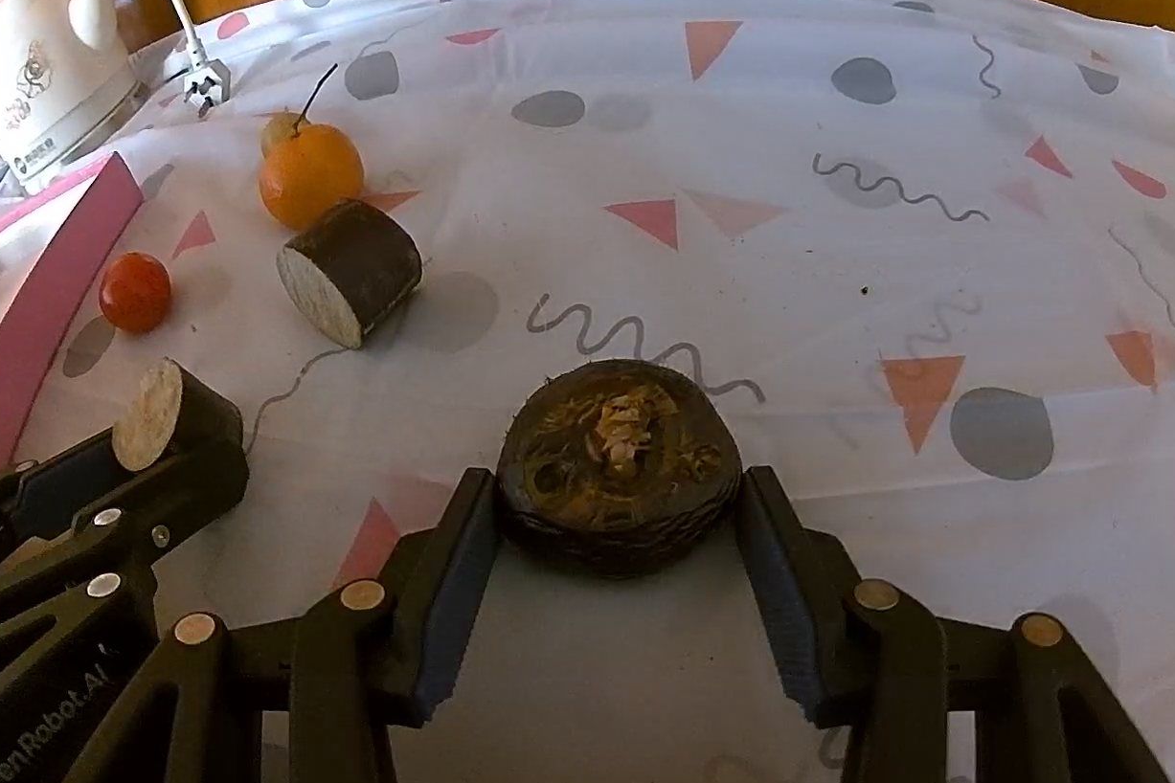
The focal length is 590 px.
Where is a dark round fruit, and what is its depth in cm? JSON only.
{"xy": [621, 461], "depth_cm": 10.3}
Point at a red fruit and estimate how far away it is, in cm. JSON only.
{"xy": [137, 284], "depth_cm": 15.5}
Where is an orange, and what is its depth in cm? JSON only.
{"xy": [312, 167], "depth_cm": 18.0}
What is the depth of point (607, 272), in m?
0.168
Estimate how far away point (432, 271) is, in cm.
17.4
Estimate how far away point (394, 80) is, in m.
0.253
